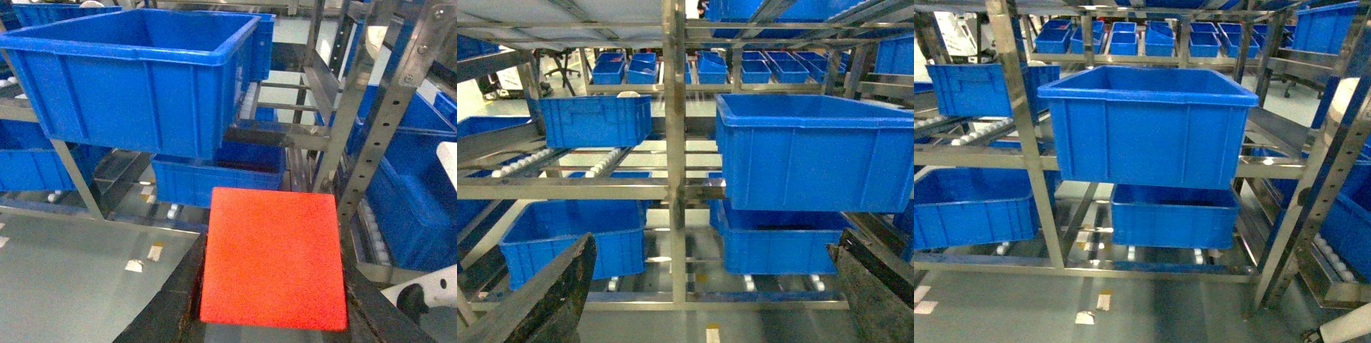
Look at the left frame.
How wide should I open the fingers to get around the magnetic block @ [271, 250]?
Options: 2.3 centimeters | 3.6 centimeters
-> 3.6 centimeters
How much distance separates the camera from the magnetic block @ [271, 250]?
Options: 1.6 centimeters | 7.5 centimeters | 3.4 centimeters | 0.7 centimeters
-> 7.5 centimeters
